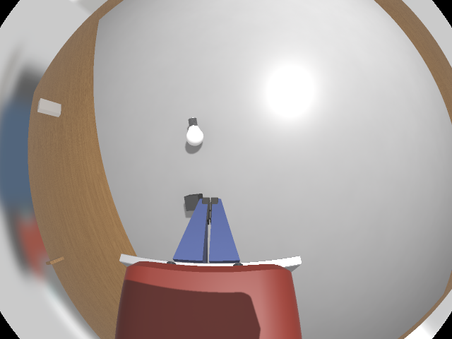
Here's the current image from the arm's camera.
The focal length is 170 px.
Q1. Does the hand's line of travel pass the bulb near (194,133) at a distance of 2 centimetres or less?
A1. no

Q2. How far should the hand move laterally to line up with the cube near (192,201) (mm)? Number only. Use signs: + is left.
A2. 36

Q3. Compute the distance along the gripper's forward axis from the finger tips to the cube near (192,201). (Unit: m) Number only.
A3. 0.068

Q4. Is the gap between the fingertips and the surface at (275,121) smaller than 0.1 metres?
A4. no

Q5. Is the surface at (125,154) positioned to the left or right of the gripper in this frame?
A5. left

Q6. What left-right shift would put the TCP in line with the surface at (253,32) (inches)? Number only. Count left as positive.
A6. -2.9

